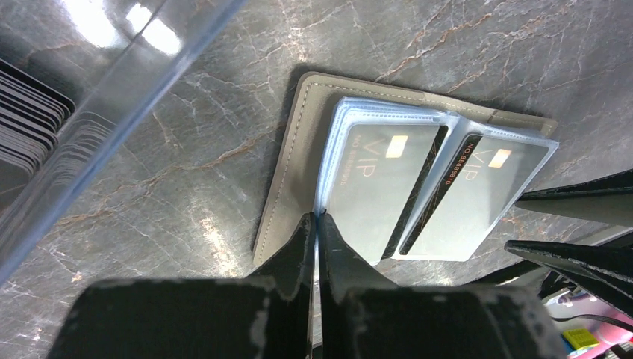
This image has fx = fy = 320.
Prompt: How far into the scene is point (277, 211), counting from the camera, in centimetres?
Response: It's 16 cm away.

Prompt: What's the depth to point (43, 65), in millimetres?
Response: Approximately 91 mm.

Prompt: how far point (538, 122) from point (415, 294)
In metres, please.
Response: roughly 0.20 m

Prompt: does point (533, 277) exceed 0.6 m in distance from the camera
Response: Nope.

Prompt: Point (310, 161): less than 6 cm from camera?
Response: Nope.

